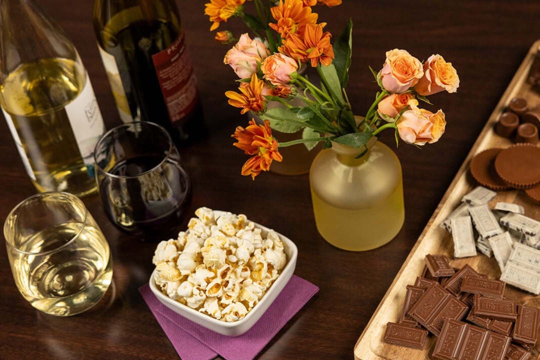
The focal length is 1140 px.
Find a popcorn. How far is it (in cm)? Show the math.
Location: (219, 264)
Edges: (156, 270), (287, 259)
Size in the image = √((287 − 156)² + (270 − 259)²) = 131 px
Real size ≈ 10.9 cm
Depth = focal length × real size ÷ size in the image = 1140 × 10.9 ÷ 131 = 94.9 cm
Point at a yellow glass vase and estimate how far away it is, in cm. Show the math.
Location: (358, 196)
Edges: (351, 147), (364, 250)
Size in the image = √((364 − 351)² + (250 − 147)²) = 104 px
Real size ≈ 9.0 cm
Depth = focal length × real size ÷ size in the image = 1140 × 9.0 ÷ 104 = 98.7 cm
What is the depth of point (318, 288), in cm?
101.5
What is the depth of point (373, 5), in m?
1.265
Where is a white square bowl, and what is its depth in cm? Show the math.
Location: (253, 314)
Edges: (186, 318), (295, 268)
Size in the image = √((295 − 186)² + (318 − 268)²) = 120 px
Real size ≈ 10.1 cm
Depth = focal length × real size ÷ size in the image = 1140 × 10.1 ÷ 120 = 96.0 cm
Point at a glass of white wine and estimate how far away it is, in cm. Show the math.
Location: (57, 254)
Edges: (34, 195), (81, 310)
Size in the image = √((81 − 34)² + (310 − 195)²) = 124 px
Real size ≈ 10.8 cm
Depth = focal length × real size ÷ size in the image = 1140 × 10.8 ÷ 124 = 99.3 cm
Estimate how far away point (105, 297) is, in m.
1.024
